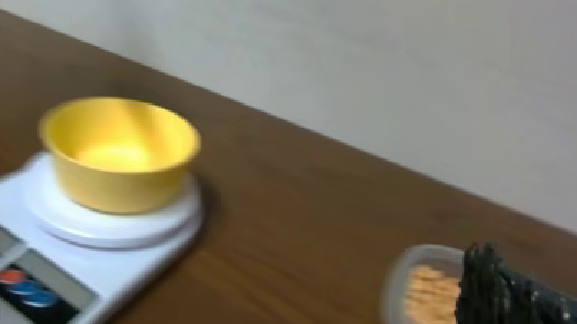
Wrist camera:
The surface at (x=208, y=33) appears at a camera distance of 659 mm.
Between the surface at (x=247, y=65) and the surface at (x=454, y=29), the nearer to the camera turns out to be the surface at (x=454, y=29).
Measured from the camera, the surface at (x=139, y=255) is 322 mm away.
As far as I can tell, the surface at (x=402, y=76) is 606 mm from the camera.
The z-distance from the camera to the surface at (x=39, y=99) is 529 mm.
